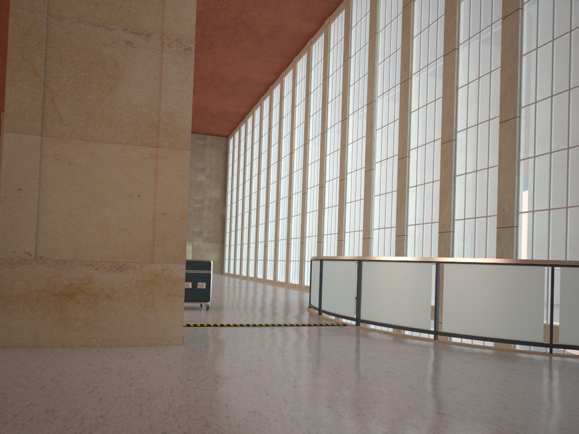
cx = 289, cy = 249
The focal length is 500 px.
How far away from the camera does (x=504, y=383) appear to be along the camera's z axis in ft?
22.3

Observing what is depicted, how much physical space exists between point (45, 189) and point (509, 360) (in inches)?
331

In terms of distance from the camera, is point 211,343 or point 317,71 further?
point 317,71

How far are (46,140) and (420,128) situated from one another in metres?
16.7

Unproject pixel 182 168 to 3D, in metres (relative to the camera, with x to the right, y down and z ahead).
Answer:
(-1.94, -1.48, 9.06)

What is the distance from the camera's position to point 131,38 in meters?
8.85

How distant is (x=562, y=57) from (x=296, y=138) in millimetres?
24634

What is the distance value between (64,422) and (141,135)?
5632 millimetres

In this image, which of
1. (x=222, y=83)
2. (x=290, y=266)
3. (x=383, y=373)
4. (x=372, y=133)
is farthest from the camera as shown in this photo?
(x=222, y=83)

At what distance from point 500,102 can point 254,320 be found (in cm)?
1101

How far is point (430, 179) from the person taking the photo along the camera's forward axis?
2065 centimetres

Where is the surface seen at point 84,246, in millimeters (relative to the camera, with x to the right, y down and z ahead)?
(-3509, -53, 8567)

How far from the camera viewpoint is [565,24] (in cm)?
1443

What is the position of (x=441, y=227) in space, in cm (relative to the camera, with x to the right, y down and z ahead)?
(592, -87, 1951)

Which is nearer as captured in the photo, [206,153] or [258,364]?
[258,364]

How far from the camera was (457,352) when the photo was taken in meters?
9.25

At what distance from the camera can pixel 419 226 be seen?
69.6ft

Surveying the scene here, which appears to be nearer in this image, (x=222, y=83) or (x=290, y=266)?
(x=290, y=266)

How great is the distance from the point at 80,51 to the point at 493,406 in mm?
8373

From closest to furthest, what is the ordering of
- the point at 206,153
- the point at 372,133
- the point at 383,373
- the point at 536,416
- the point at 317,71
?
the point at 536,416 → the point at 383,373 → the point at 372,133 → the point at 317,71 → the point at 206,153

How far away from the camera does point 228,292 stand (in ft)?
80.1

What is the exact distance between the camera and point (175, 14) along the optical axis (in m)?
9.06

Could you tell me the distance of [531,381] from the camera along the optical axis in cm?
700
